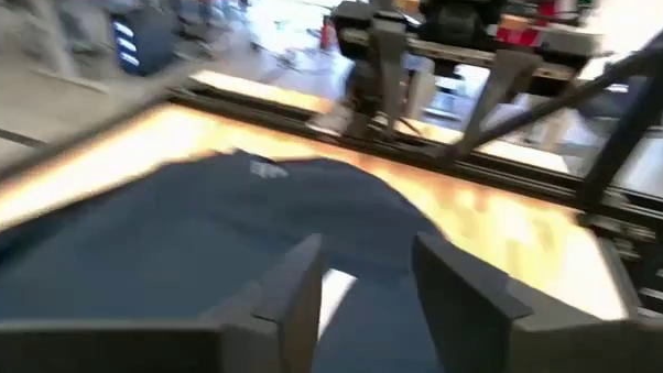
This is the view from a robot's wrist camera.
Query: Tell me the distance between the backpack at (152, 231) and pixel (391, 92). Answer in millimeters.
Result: It comes to 203 millimeters.
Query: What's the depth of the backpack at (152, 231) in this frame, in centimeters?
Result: Somewhere near 26.7 centimeters.
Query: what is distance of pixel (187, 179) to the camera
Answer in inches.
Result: 12.1 inches or so.
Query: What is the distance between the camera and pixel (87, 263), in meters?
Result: 0.242 meters, roughly.
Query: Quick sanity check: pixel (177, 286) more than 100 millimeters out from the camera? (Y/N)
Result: Y
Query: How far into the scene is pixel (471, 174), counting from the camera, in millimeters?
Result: Maybe 567 millimeters.
